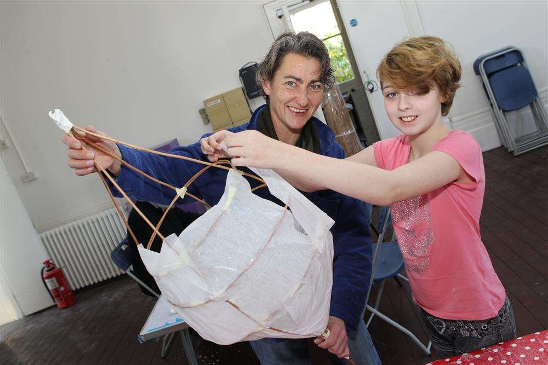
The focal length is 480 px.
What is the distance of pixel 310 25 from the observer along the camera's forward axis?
6.11 metres

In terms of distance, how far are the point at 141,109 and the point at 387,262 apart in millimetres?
4185

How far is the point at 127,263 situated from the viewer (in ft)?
11.3

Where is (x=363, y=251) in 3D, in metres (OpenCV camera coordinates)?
(0.30, 0.23, 1.61)

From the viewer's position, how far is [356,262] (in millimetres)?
1586

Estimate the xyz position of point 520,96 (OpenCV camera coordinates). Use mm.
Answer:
(2852, -1000, 5543)

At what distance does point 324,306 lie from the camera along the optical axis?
43.5 inches

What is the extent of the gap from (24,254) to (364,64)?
4.74m

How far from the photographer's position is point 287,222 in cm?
103

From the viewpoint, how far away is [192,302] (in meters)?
0.94

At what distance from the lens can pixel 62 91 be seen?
5.91 meters

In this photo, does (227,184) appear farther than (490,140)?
No

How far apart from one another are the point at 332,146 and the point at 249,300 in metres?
0.84

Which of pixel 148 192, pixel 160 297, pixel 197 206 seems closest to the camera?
pixel 148 192

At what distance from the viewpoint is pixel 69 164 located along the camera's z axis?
1.14 meters

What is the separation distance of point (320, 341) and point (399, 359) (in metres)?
1.68

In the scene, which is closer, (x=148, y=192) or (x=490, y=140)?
(x=148, y=192)

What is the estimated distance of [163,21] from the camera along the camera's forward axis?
18.9 feet

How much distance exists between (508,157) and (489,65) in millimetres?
1097

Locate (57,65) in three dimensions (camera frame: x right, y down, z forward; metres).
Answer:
(-2.65, -1.43, 5.88)

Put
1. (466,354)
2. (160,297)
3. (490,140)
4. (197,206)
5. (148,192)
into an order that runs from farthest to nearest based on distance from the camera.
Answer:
(490,140) > (197,206) > (160,297) > (148,192) > (466,354)

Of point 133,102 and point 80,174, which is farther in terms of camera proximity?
point 133,102

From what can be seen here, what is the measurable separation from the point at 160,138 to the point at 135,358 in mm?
2930
